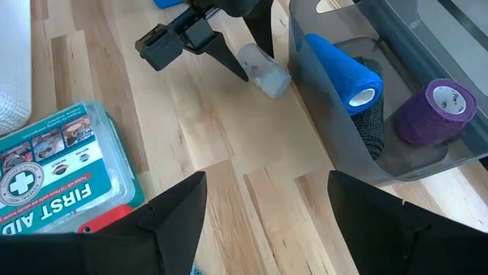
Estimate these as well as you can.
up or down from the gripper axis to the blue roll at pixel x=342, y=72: up
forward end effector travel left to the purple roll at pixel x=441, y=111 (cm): 11.3
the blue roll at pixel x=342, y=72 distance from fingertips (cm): 14.8
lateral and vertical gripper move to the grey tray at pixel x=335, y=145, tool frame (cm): 7.1 right, then 3.2 down
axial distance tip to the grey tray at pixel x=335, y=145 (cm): 12.1
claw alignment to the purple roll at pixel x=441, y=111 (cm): 15.6 right, then 0.3 up
